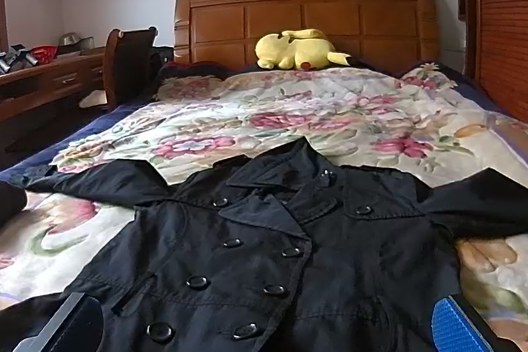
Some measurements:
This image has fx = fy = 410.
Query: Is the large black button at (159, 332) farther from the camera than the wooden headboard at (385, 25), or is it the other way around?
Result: the wooden headboard
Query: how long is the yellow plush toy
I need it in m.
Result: 0.37 metres
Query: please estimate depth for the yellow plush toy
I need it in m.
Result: 1.84 metres
